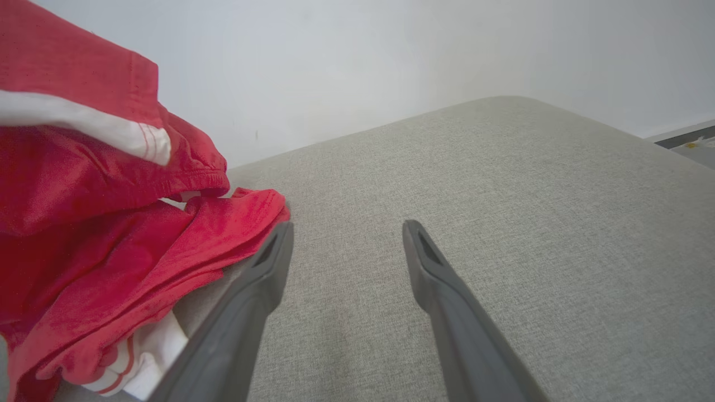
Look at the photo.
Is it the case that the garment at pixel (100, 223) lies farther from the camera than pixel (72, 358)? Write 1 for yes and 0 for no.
1
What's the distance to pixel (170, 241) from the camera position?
0.215 m
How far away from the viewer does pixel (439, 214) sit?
0.220 m
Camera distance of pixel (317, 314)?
0.175 m
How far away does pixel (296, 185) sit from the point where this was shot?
0.307 m
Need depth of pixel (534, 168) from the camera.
0.245 m
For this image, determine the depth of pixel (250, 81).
0.512 m
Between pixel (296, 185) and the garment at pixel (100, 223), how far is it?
0.172 m
